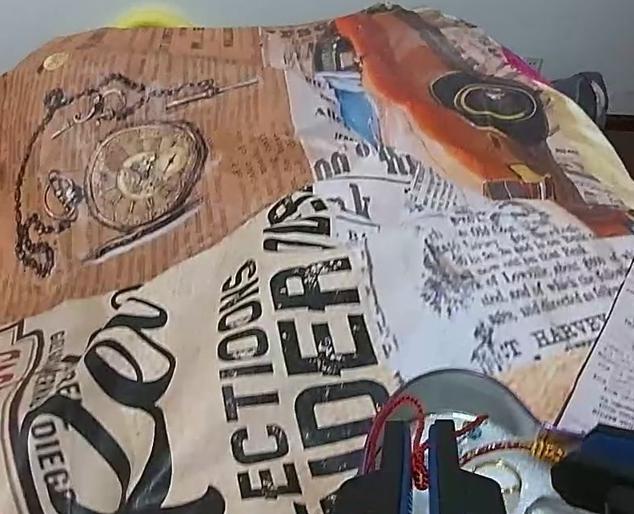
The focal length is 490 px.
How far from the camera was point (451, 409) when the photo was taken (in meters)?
0.17

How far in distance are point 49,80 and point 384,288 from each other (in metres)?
0.47

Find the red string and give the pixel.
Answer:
(419, 474)

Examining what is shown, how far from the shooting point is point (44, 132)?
1.474ft

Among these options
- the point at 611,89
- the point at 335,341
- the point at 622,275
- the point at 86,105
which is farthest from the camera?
the point at 611,89

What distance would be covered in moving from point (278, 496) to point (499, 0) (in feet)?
5.11

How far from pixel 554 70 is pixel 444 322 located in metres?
1.65

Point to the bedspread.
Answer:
[232,291]

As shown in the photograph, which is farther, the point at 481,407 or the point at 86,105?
the point at 86,105

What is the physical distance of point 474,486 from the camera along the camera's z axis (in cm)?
8.9

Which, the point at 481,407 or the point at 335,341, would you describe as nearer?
the point at 481,407

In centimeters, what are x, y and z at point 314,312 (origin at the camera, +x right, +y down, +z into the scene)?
(-0.1, 2.5, 22.4)

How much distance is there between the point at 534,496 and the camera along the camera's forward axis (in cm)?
13.5

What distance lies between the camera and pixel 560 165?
0.53m

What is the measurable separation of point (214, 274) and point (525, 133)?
446 millimetres

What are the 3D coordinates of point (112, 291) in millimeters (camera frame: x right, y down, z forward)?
(-168, 23, 376)

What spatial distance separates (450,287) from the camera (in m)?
0.24

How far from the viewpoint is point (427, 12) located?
2.252 ft

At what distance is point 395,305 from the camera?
0.23 metres
